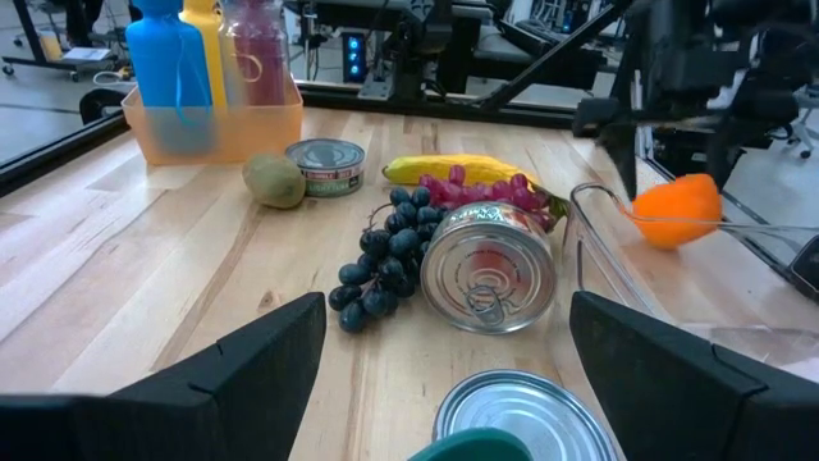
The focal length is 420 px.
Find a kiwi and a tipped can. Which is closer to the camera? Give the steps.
Kiwi: at (275, 181), depth: about 38.5 cm
Tipped can: at (486, 268), depth: about 24.9 cm
Comparison: 24.9 < 38.5
Answer: tipped can
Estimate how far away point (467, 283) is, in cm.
25.5
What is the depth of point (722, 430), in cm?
6.2
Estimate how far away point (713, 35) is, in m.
0.343
